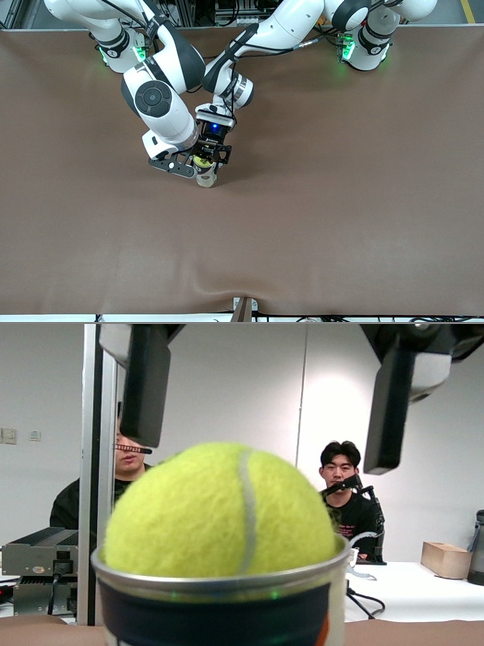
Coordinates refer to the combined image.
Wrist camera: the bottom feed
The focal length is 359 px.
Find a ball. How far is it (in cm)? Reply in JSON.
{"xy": [221, 514], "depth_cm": 8.2}
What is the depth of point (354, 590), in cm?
92.3
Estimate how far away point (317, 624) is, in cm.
8.9
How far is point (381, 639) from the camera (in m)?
0.59
